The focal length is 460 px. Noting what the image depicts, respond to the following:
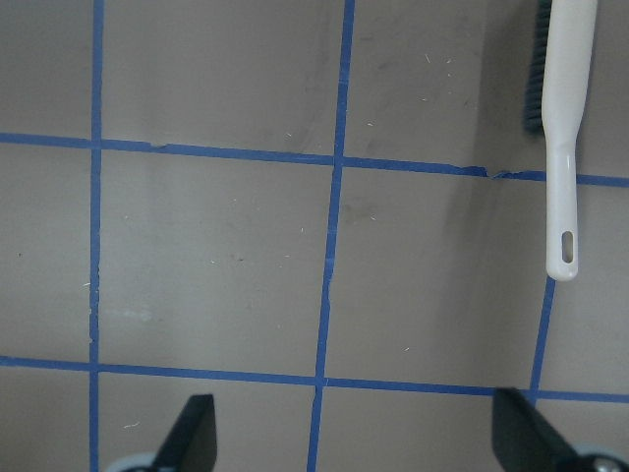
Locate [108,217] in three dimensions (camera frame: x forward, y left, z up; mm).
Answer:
(471, 214, 21)

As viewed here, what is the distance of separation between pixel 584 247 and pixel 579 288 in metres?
0.045

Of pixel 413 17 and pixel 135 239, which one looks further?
pixel 135 239

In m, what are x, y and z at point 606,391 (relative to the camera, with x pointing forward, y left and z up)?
(0.507, -0.325, -0.172)

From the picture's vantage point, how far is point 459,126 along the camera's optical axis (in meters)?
0.460

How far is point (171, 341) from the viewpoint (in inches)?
19.43

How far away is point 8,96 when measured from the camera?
17.73 inches

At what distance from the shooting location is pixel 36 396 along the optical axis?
0.504m

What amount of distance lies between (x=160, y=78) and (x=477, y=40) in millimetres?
313

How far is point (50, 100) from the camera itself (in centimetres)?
45.1

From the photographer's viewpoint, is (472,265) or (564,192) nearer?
(564,192)

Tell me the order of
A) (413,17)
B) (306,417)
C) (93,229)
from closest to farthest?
1. (413,17)
2. (93,229)
3. (306,417)

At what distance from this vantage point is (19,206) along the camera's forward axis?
1.536 feet

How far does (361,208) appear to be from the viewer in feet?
1.548

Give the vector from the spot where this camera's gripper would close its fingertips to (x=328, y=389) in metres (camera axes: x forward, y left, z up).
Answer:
(0.344, -0.002, -0.110)

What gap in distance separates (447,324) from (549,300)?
0.112 meters

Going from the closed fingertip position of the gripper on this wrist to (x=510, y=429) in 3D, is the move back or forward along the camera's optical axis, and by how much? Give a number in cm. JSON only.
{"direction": "back", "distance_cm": 2.9}

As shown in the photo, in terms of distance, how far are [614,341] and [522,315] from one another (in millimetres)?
109

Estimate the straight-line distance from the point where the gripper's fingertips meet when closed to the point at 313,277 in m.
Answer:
0.323

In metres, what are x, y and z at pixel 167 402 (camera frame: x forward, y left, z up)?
(0.506, 0.164, -0.183)

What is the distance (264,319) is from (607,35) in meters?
0.448

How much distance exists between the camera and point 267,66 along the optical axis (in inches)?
17.66

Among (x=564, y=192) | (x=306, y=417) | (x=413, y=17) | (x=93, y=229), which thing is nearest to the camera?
(x=564, y=192)

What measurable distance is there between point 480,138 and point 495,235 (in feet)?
0.335

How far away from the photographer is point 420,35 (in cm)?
44.5

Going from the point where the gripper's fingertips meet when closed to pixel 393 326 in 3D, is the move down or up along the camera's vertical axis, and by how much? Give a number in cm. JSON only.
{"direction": "down", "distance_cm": 3.9}

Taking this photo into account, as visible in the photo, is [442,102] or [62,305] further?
[62,305]
